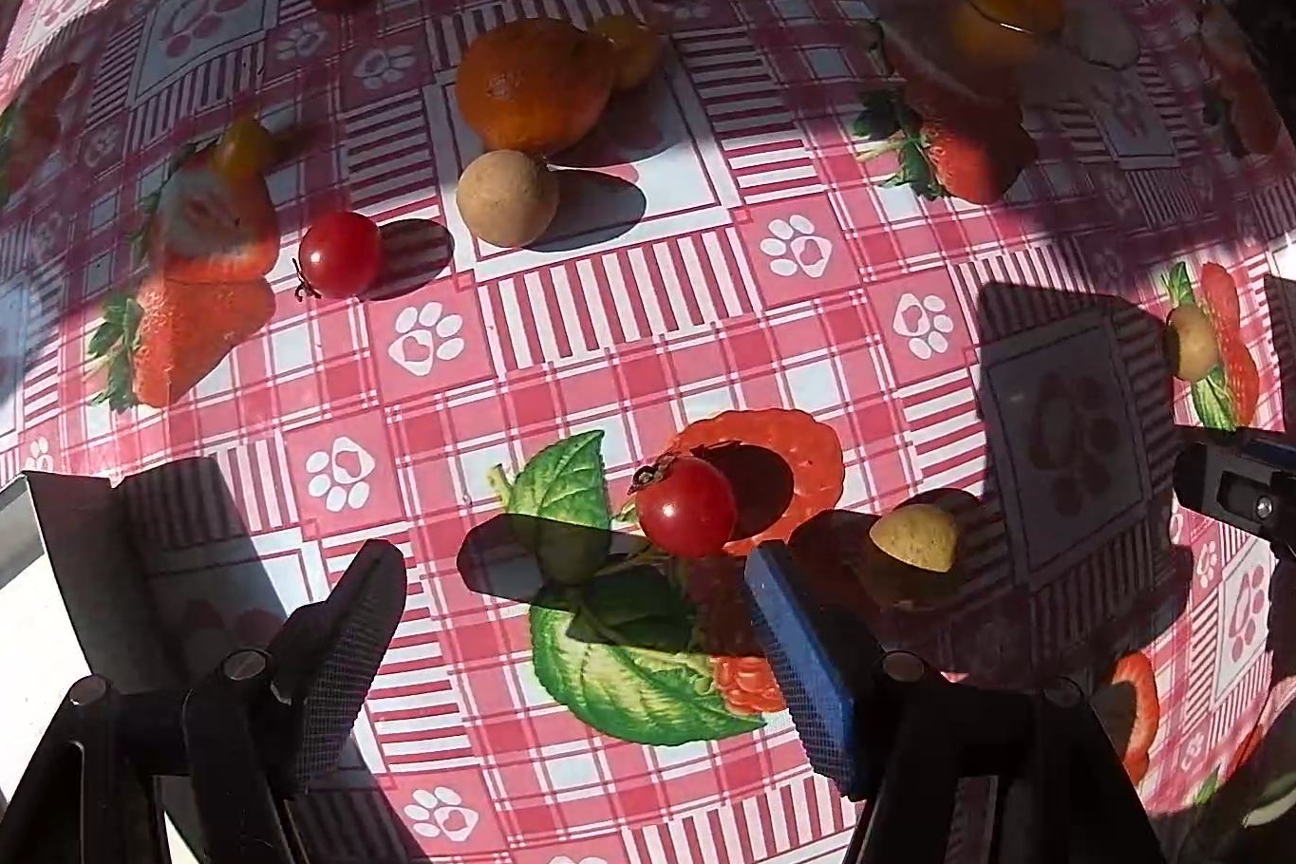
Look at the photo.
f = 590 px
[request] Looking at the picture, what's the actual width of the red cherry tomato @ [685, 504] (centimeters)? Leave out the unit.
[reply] 2.0
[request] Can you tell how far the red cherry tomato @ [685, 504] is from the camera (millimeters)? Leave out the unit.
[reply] 114
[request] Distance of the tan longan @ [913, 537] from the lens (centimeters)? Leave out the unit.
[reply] 10.8
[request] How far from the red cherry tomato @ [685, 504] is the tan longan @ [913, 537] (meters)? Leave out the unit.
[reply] 0.051
